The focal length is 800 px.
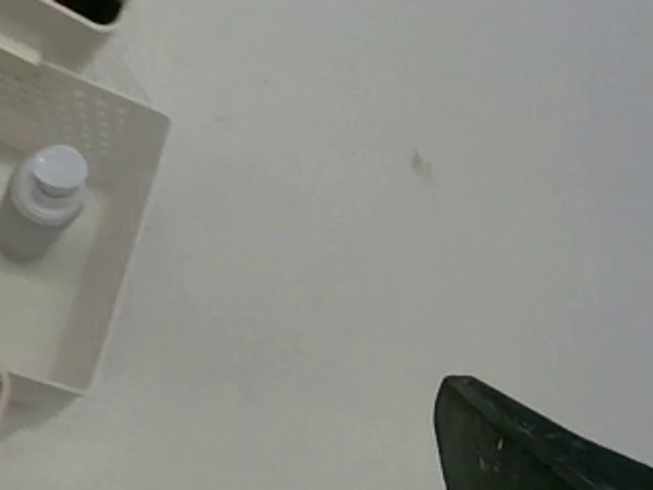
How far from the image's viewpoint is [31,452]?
1.157 ft

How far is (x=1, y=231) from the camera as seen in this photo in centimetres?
34.1

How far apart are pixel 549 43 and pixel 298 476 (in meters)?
0.357

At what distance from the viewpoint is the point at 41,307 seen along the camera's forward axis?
14.51 inches

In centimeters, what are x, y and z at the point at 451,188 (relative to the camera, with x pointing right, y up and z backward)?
(7.7, 3.4, -51.4)

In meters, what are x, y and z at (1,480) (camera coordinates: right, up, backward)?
(-0.148, -0.107, -0.343)

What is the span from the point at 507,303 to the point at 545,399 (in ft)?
0.211

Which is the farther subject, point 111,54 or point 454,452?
point 111,54

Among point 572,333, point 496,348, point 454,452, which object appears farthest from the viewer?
point 572,333

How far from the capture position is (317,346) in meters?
0.441

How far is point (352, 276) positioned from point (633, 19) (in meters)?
0.337

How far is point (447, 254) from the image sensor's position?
500 millimetres

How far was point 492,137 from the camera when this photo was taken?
0.541m

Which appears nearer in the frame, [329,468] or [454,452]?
[454,452]

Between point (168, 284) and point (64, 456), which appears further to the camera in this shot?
point (168, 284)

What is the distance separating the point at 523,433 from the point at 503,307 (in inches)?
16.06

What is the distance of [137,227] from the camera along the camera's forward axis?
30.3cm

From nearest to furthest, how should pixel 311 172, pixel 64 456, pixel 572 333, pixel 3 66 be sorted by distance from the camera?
pixel 3 66 < pixel 64 456 < pixel 311 172 < pixel 572 333

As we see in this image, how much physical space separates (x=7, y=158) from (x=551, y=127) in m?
0.365

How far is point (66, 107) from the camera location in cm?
32.6

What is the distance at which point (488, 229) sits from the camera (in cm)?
52.0

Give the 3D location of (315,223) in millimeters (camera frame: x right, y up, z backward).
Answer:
(-7, 12, -459)

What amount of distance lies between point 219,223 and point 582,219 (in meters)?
0.266
